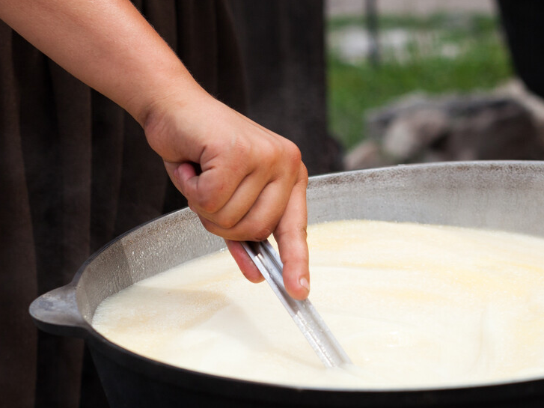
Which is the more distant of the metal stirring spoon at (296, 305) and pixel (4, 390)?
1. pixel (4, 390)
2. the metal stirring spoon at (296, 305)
1
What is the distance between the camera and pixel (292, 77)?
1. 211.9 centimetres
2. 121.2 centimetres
1
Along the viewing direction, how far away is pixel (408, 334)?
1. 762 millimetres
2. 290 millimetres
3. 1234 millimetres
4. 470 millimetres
3
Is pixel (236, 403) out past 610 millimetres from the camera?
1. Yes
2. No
1
